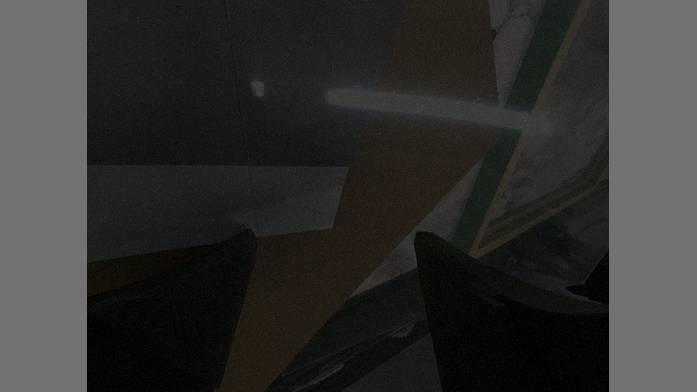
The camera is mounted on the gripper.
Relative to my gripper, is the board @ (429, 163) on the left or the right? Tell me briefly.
The board @ (429, 163) is positioned to the gripper's right.
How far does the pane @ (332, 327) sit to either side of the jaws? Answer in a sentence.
The side-to-side move that centers the gripper on the pane @ (332, 327) is 0.8 centimeters to the left.
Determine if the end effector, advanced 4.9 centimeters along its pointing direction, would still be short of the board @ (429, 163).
Yes
